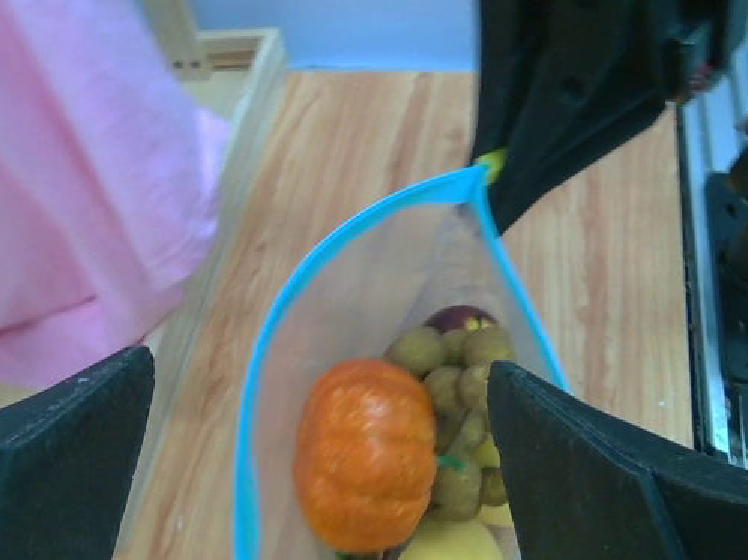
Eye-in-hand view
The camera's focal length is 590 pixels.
> Jaw opening for the orange pumpkin-like fruit @ 365,461?
6 centimetres
> Say the depth of the orange pumpkin-like fruit @ 365,461.
22 centimetres
